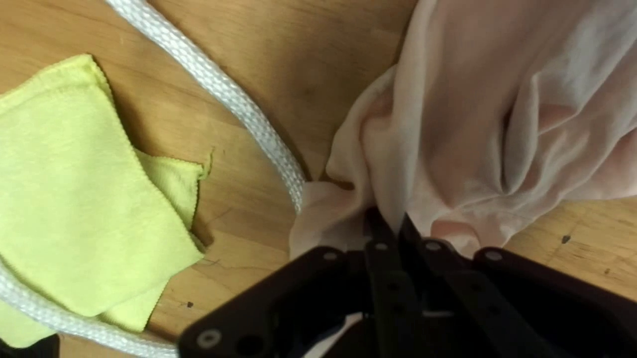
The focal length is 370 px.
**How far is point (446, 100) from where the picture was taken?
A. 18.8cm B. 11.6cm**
A

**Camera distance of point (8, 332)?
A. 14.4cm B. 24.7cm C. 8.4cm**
B

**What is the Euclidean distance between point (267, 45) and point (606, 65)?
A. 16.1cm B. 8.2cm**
A

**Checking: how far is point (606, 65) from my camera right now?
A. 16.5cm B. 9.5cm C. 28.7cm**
A

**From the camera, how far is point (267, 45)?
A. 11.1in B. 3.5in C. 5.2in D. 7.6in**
D

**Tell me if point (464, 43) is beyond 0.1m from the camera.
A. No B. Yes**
B

